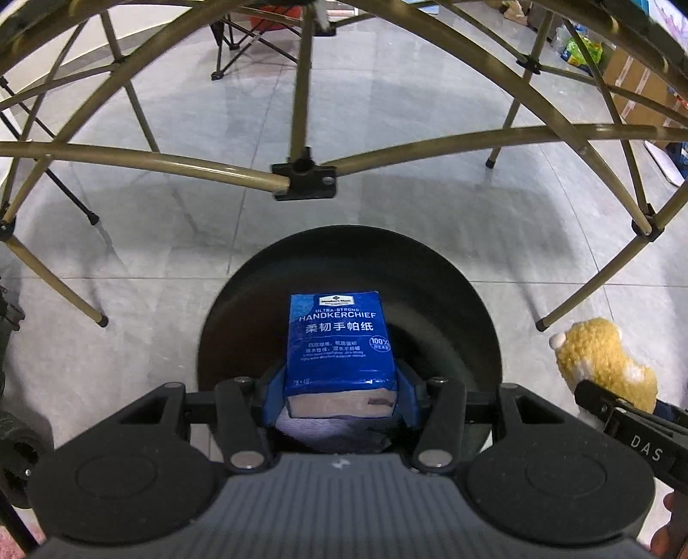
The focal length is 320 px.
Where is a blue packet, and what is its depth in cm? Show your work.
Position in the image: (340, 361)
Endpoints: (287, 355), (392, 354)
Apparent size = sqrt((392 - 287)**2 + (355 - 354)**2) = 105 px
Physical size ~ 4.7 cm
Depth = focal length * physical size / apparent size = 320 * 4.7 / 105 = 14.3 cm
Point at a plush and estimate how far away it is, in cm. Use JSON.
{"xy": [588, 352], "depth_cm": 17.3}
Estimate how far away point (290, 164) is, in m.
0.225
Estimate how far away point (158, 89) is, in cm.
86.7
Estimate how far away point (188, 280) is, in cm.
53.5
